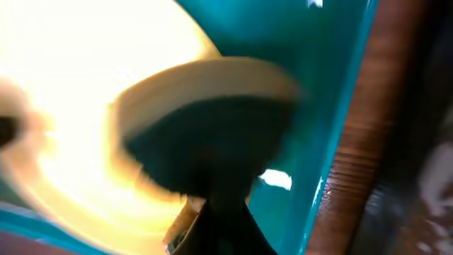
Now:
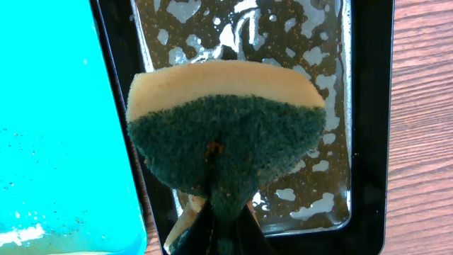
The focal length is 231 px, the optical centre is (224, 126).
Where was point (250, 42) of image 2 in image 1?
out of view
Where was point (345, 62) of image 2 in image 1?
out of view
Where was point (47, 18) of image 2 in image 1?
out of view
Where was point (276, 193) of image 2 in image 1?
out of view
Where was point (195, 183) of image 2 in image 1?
moved
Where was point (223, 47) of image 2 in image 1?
out of view
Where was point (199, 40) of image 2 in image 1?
out of view
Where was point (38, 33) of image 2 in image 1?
out of view
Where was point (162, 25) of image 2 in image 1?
out of view
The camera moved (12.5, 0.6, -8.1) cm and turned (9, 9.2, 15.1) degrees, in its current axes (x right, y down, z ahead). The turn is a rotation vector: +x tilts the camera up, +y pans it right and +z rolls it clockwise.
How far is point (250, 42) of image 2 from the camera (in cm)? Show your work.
Match in image 1: out of view, so can't triangulate
Depth by eye ≈ 18.8 cm
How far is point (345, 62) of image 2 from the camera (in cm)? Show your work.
Match in image 1: out of view, so can't triangulate
Depth by eye ≈ 19.0 cm
